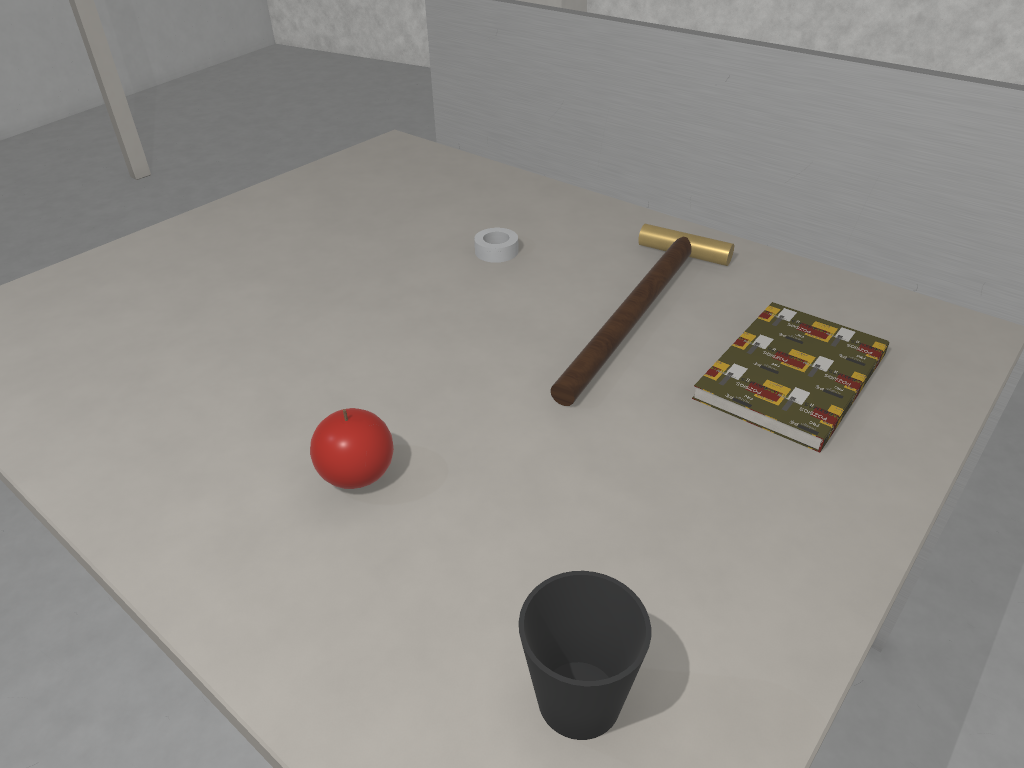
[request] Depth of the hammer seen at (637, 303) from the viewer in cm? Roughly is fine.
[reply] approximately 79 centimetres
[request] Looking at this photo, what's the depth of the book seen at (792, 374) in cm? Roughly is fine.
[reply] approximately 70 centimetres
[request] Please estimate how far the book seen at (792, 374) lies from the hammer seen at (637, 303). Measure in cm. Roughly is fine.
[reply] approximately 17 centimetres
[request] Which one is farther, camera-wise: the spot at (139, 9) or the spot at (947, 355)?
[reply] the spot at (139, 9)
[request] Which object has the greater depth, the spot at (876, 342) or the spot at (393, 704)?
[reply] the spot at (876, 342)
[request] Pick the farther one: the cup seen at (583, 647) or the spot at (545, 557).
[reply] the spot at (545, 557)
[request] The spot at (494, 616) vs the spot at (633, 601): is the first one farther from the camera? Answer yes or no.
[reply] yes
